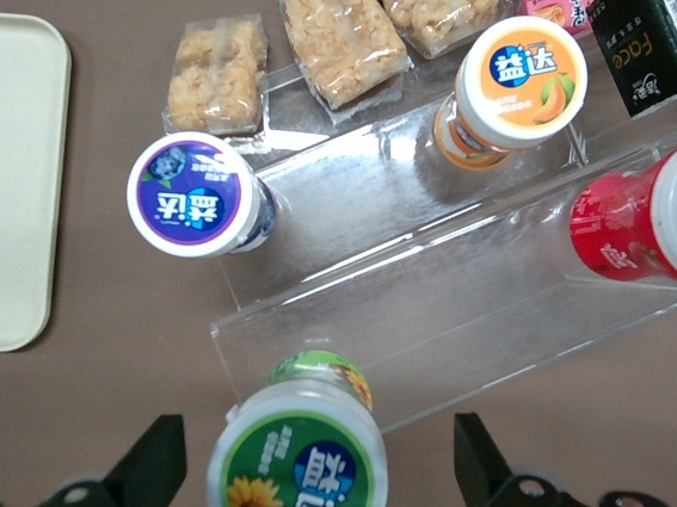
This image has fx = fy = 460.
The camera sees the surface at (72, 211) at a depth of 38 cm.
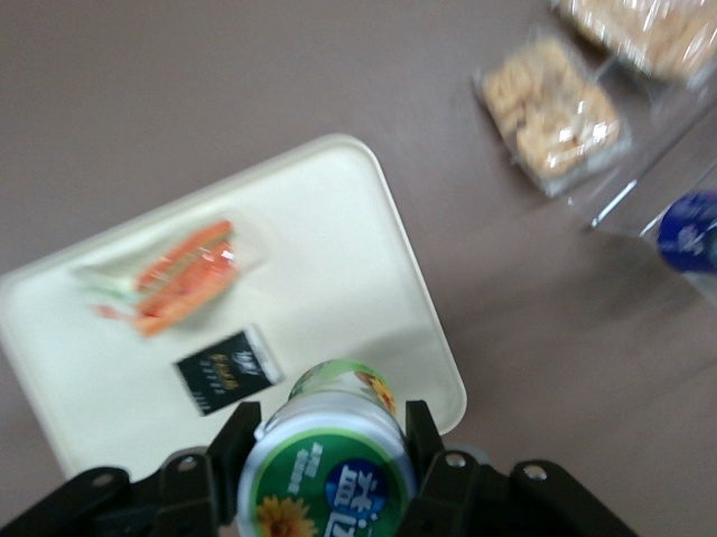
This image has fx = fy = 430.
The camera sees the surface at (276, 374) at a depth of 37 cm.
